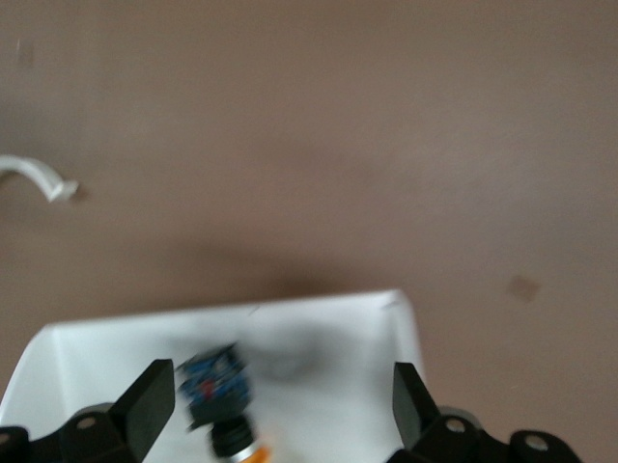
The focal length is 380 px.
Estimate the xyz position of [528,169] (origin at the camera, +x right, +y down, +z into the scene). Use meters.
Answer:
(0.242, -0.071, 0.414)

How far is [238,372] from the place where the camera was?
25.4 cm

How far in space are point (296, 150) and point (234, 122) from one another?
8.6cm

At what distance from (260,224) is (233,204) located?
4.2 centimetres

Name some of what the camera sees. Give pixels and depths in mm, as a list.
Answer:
- drawer (319, 328): 267 mm
- yellow button (224, 400): 244 mm

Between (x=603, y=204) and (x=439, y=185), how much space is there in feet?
0.58

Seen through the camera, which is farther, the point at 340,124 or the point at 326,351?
the point at 340,124

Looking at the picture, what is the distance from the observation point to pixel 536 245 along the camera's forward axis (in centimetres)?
41.8

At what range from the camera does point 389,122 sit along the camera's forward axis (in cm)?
43.3

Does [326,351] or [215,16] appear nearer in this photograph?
[326,351]

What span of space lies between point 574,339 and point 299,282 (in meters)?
0.32

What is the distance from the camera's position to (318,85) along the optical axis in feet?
1.45

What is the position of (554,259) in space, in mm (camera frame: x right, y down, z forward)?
(273, 30, 416)

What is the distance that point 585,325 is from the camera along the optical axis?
41.6 cm

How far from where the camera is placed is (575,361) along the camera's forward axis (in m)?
0.42

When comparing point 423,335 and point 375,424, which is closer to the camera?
point 375,424

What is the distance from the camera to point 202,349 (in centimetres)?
27.7

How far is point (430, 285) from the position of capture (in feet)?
1.44
